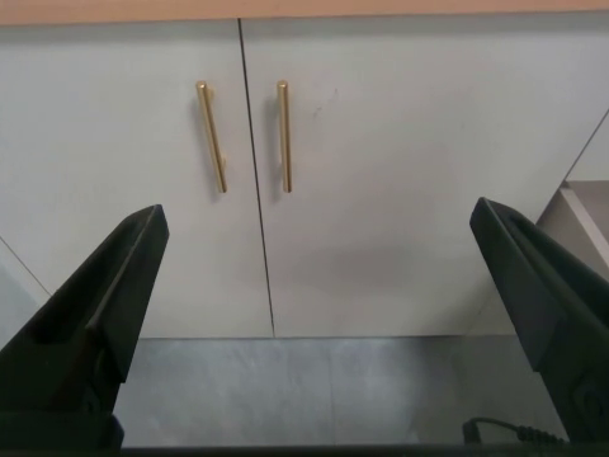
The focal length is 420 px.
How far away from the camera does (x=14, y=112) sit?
0.419 meters

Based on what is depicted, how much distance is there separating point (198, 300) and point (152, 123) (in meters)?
0.350

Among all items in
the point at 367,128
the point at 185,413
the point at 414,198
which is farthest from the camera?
the point at 185,413

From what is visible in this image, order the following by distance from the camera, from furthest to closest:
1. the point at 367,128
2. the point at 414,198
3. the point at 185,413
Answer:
the point at 185,413, the point at 414,198, the point at 367,128

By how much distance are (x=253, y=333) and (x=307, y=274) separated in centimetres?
21.7

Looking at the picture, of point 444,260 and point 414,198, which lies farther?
point 444,260

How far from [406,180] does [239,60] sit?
0.810 ft

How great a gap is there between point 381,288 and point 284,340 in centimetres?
32.2

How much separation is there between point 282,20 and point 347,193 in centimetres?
22.4

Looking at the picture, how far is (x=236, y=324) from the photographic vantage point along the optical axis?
769 mm

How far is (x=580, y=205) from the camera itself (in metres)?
0.564

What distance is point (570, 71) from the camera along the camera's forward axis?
419 mm

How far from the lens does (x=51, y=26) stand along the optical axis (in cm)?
35.8

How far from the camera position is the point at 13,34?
0.362 m

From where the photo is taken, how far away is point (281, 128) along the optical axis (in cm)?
42.5

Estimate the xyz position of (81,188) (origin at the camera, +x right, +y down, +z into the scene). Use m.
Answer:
(-0.273, -0.049, 0.500)

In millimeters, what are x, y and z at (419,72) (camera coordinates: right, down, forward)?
(110, -151, 410)

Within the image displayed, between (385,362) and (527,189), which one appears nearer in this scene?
(527,189)

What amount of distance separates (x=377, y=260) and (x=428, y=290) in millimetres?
133

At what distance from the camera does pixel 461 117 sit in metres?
0.453

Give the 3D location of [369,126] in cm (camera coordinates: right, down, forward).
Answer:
(6.9, -11.0, 45.4)

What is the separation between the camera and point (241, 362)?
89.0 centimetres

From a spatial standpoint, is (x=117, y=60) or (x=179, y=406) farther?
(x=179, y=406)
